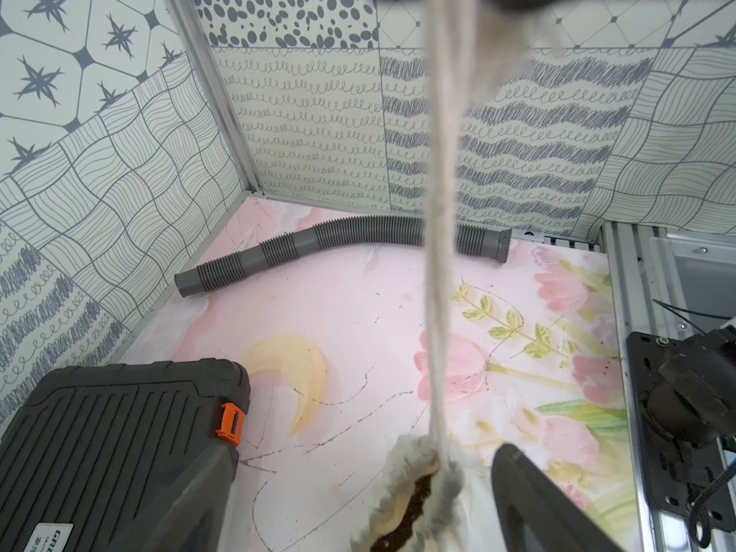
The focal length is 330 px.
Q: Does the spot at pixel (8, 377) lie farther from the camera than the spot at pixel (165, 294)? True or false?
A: False
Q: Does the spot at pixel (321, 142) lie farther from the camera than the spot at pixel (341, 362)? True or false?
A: True
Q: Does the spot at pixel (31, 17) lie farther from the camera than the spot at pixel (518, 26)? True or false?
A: True
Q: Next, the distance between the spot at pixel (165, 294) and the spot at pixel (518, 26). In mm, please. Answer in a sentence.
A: The spot at pixel (165, 294) and the spot at pixel (518, 26) are 683 mm apart.
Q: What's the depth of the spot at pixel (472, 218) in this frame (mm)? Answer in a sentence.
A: From the viewpoint of this photo, the spot at pixel (472, 218) is 687 mm away.
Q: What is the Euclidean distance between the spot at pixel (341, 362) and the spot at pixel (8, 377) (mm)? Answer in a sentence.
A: Taking depth into account, the spot at pixel (341, 362) and the spot at pixel (8, 377) are 428 mm apart.
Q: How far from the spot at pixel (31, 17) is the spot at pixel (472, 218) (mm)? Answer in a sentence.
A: The straight-line distance between the spot at pixel (472, 218) and the spot at pixel (31, 17) is 701 mm.
